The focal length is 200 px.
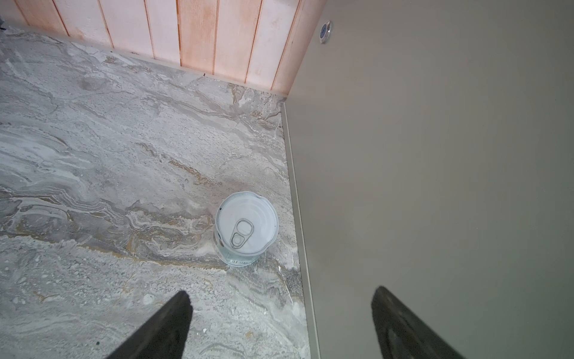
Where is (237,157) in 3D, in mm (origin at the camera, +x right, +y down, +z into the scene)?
(-76, -45, 348)

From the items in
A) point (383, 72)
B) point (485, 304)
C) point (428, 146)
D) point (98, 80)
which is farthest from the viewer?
point (98, 80)

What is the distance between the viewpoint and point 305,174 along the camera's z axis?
31.3cm

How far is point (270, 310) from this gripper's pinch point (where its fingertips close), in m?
0.192

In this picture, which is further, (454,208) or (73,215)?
(73,215)

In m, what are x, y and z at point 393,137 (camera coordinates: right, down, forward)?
(0.093, -0.037, 0.166)

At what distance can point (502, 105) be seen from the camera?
10.3 centimetres

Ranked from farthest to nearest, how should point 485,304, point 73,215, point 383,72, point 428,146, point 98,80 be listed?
1. point 98,80
2. point 73,215
3. point 383,72
4. point 428,146
5. point 485,304

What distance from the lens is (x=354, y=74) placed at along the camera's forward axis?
0.219 metres

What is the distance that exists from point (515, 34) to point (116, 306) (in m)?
0.365

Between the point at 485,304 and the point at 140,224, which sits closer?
the point at 485,304

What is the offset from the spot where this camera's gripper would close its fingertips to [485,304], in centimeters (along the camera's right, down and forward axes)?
(10.8, 0.7, 1.1)

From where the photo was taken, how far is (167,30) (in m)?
0.377

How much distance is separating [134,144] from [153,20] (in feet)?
0.762

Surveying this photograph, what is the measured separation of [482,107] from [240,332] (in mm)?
287

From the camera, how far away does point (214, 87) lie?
406mm

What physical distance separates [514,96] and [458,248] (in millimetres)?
79

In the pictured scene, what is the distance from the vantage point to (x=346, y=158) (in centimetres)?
22.2

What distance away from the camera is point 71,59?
32.8cm

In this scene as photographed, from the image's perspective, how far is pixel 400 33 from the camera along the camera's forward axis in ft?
0.542

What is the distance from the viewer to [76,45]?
0.343 meters

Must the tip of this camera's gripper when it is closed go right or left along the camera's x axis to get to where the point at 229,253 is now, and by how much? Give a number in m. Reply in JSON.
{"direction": "left", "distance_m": 0.056}

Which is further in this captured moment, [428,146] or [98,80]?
[98,80]

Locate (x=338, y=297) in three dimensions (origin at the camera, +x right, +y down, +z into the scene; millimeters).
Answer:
(62, 114, 219)

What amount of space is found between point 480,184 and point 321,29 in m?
0.294

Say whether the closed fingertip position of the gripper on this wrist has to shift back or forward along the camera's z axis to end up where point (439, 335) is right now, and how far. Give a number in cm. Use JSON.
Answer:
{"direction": "forward", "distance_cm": 3.0}

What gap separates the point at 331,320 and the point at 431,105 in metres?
0.217
